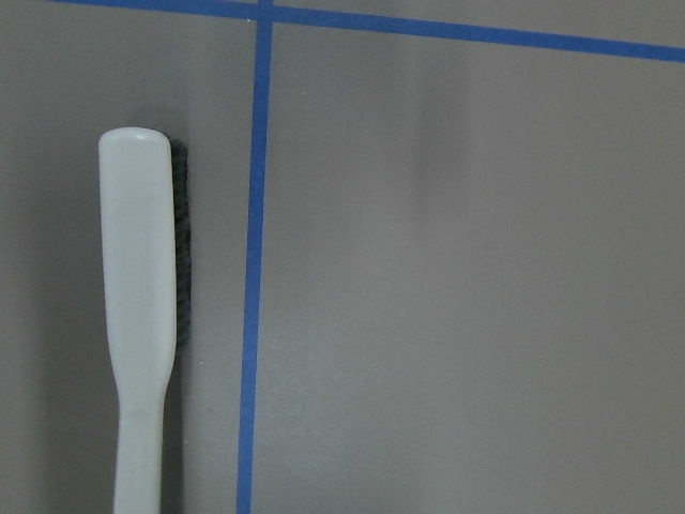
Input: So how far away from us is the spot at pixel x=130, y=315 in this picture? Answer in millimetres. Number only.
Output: 288
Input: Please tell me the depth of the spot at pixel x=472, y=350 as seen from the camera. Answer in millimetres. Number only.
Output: 351
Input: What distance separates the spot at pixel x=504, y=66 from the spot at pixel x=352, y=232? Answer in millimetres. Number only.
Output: 151
